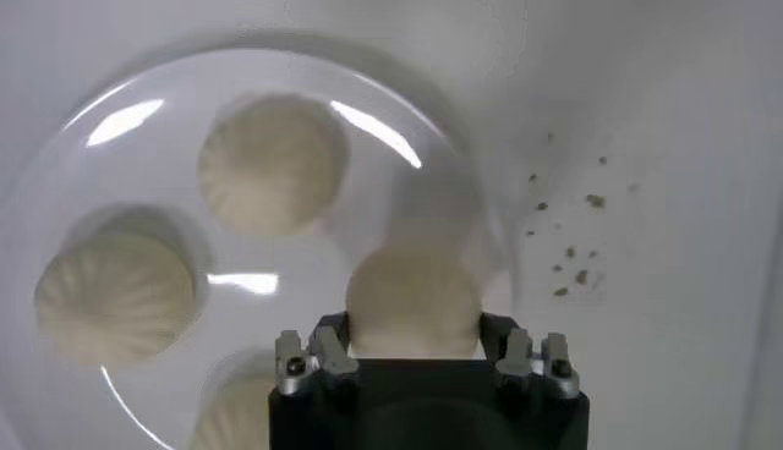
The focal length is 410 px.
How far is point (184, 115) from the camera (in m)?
0.245
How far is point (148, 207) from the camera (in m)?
0.253
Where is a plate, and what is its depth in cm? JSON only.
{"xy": [111, 118], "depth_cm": 23.5}
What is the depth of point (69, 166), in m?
0.235
